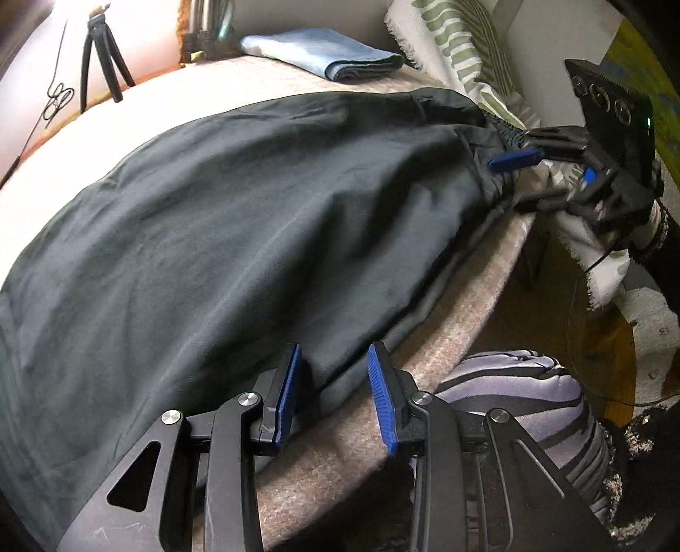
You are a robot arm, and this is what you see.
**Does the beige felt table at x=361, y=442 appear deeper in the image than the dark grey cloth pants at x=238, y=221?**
Nope.

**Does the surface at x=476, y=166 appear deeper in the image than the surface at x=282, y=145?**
Yep.

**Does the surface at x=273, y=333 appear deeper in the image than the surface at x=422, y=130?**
Nope.

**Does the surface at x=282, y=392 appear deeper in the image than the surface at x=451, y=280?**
Nope.

